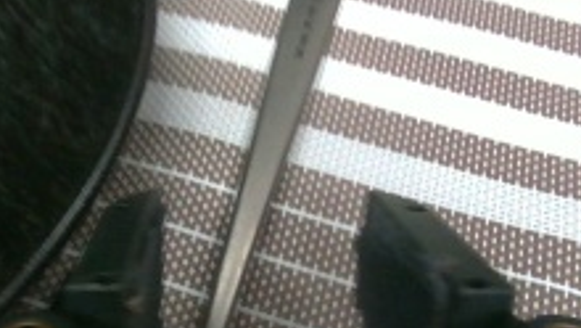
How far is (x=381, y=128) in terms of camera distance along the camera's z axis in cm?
14.8

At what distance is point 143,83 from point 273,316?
0.182ft

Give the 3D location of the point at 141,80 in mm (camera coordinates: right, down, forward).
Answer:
(-31, -17, 116)

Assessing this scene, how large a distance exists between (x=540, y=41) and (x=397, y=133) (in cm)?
5.3

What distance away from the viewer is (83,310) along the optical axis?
0.216 feet

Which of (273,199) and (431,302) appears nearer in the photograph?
(431,302)

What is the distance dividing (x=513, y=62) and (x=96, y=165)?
0.115 metres

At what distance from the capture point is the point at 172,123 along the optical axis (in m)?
0.139

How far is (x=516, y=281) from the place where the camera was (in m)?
0.133

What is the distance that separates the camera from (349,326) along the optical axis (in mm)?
122

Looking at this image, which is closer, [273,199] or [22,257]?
[22,257]

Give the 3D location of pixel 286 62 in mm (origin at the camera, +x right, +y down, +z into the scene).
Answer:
(-2, -26, 151)

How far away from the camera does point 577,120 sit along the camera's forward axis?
0.158 m

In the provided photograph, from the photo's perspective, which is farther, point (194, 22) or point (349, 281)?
point (194, 22)

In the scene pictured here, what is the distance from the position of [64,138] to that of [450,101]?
9.6 centimetres

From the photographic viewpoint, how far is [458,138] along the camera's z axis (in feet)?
0.491

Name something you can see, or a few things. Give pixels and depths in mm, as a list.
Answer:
- fork (268,157): 137 mm

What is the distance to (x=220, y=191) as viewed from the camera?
13.2cm
